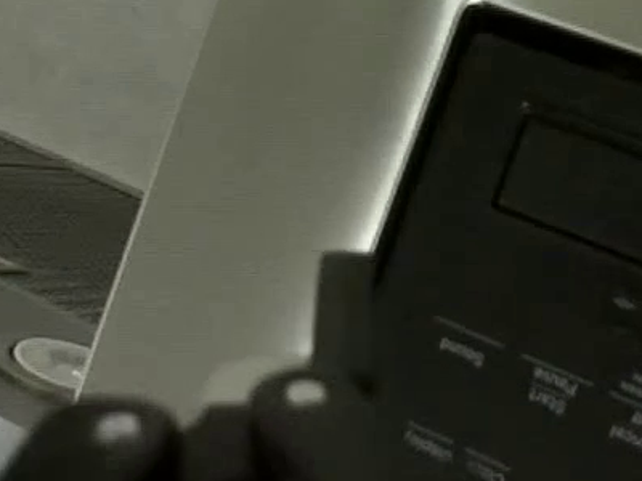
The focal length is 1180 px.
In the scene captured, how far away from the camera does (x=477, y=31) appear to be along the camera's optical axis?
29.4 cm

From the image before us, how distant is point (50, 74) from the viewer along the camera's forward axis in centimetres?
103.9

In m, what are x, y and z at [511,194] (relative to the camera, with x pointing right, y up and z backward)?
(0.047, 0.011, -0.290)

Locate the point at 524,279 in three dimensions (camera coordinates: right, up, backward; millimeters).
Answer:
(50, -10, -289)

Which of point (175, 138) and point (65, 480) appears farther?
point (175, 138)

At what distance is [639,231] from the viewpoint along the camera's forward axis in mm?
279

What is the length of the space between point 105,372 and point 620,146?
15.1 cm

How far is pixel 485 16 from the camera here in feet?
0.96

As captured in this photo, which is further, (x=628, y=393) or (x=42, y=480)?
(x=628, y=393)

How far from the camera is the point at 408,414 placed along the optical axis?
301 mm

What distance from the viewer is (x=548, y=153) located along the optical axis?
0.940 ft

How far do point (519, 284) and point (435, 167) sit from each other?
36 millimetres

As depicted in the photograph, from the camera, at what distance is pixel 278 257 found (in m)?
0.31

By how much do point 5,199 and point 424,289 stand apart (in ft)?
1.87

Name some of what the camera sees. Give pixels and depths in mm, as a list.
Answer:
- keypad (549,403): 288 mm

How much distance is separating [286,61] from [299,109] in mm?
13

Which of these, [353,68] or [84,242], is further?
[84,242]

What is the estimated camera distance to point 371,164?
0.987 ft
